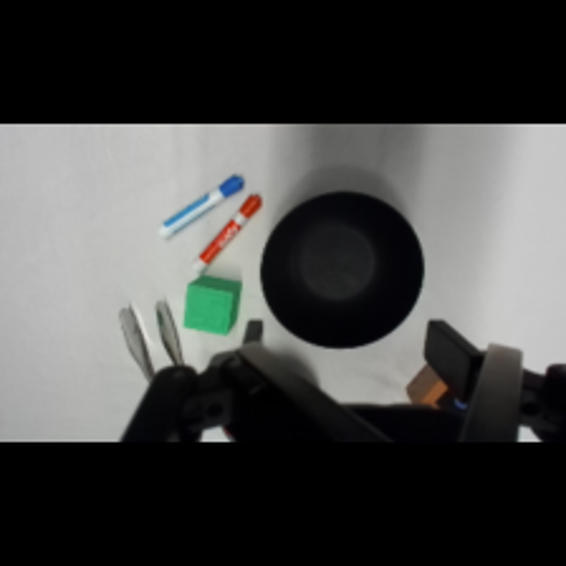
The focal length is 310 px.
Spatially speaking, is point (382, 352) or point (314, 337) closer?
point (314, 337)

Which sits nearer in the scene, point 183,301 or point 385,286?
point 385,286

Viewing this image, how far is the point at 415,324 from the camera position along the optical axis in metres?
0.407

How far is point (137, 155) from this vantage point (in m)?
0.383

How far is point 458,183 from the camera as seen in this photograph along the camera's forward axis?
36.5 centimetres

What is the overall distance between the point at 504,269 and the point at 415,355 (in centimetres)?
15.4

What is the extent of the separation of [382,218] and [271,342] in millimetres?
217

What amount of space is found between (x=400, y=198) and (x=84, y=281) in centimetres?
43.5

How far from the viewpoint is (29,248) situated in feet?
1.377

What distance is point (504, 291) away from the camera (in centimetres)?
39.0

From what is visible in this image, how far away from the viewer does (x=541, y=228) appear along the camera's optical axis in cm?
37.0

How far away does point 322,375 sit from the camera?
43.2 centimetres

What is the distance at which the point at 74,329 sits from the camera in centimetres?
44.3

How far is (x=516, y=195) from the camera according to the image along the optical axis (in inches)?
14.33

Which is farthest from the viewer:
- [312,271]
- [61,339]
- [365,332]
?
[61,339]

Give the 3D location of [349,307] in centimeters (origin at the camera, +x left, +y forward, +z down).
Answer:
(-8.5, 39.5, 2.6)

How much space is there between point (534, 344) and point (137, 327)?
53.8 centimetres

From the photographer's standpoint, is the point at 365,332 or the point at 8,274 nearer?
the point at 365,332

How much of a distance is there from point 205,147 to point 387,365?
1.217ft

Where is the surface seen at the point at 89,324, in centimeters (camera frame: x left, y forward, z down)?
(27.9, 43.9, 5.5)

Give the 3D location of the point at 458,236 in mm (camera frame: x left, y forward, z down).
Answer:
(-216, 379, -63)

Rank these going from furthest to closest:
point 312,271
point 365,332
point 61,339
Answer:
point 61,339 → point 312,271 → point 365,332

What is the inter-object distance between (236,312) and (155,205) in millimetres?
173
